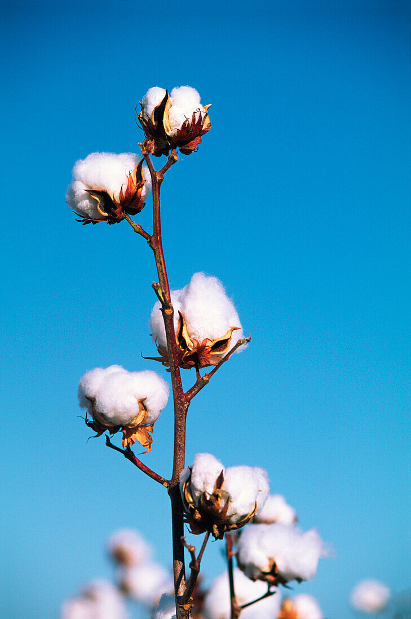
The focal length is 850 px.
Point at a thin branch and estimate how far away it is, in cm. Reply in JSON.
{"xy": [193, 565], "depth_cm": 64.5}
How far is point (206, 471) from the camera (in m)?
0.649
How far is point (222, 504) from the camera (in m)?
0.649
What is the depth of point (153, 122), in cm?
73.9
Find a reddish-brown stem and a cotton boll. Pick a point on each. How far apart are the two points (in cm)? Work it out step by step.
Reddish-brown stem: at (177, 388), depth ≈ 70.5 cm
Cotton boll: at (279, 552), depth ≈ 67.6 cm
Offset across the image ≈ 15.1 cm
Depth offset = 70.5 - 67.6 = 2.9 cm
Total distance = √(offset across the image² + depth offset²) = √(15.1² + 2.9²) = 15.4 cm
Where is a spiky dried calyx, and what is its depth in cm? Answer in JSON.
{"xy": [196, 348], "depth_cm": 72.8}
